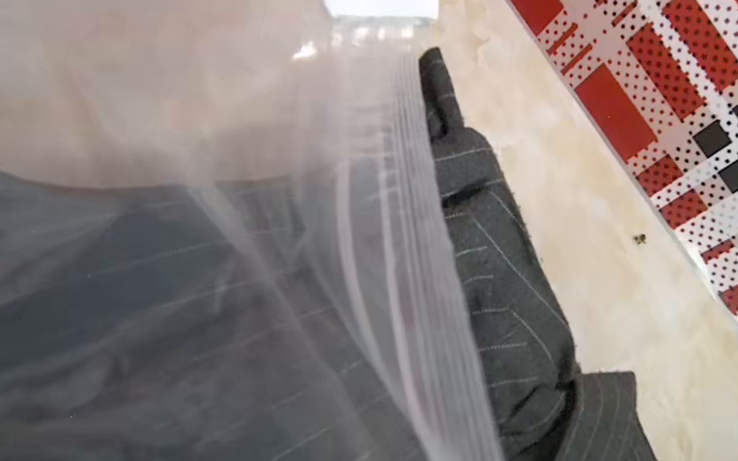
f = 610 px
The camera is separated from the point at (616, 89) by 41.8 centimeters.
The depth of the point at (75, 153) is 20.4 centimeters.
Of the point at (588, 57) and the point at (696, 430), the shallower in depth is the point at (696, 430).
